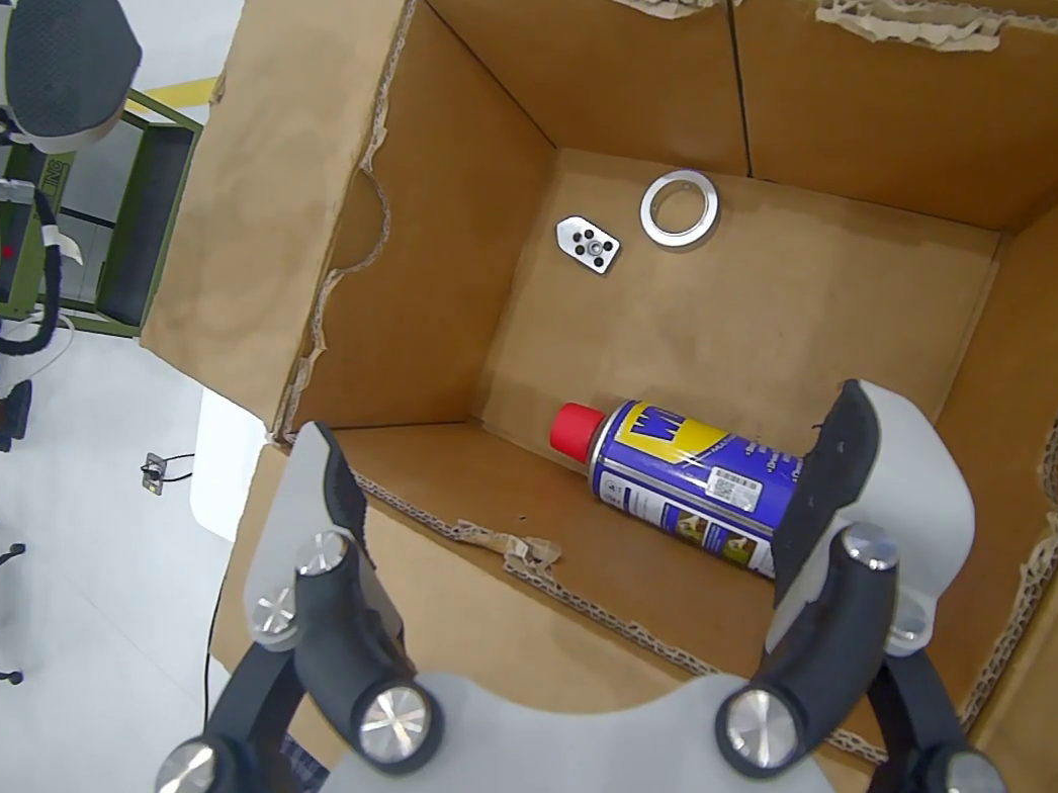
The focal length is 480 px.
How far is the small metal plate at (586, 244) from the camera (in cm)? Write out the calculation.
Physical size ≈ 4.4 cm
Edges: (556, 224), (612, 259)
Size in the image = √((612 - 556)² + (259 - 224)²) = 66 px
Distance from the camera = focal length · physical size / size in the image = 480 · 4.4 / 66 = 32.0 cm
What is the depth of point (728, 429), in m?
0.302
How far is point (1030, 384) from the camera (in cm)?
17.1
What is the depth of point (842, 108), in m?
0.198
